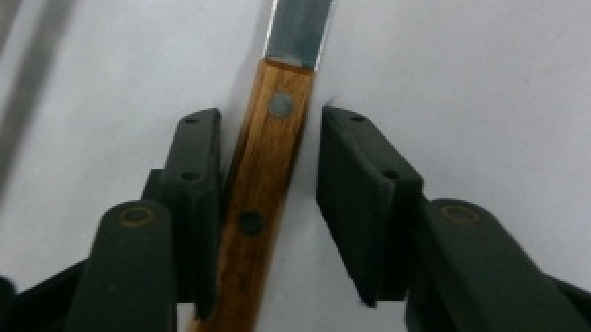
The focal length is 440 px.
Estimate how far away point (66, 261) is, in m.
0.112
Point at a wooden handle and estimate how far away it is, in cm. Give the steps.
Pixel: (261, 166)
Opposite edges: (226, 208), (278, 222)
Size in pixels = sqrt((278 - 226)^2 + (222 - 208)^2) = 54 px
Actual size ≈ 1.2 cm
Depth = focal length * actual size / size in pixels = 440 * 1.2 / 54 = 9.8 cm
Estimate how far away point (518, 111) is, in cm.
10.9
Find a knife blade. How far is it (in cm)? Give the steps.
Pixel: (304, 33)
Opposite edges: (246, 106), (304, 120)
Size in pixels = sqrt((304 - 246)^2 + (120 - 106)^2) = 60 px
Actual size ≈ 1.4 cm
Depth = focal length * actual size / size in pixels = 440 * 1.4 / 60 = 10.3 cm
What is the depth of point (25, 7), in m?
0.110
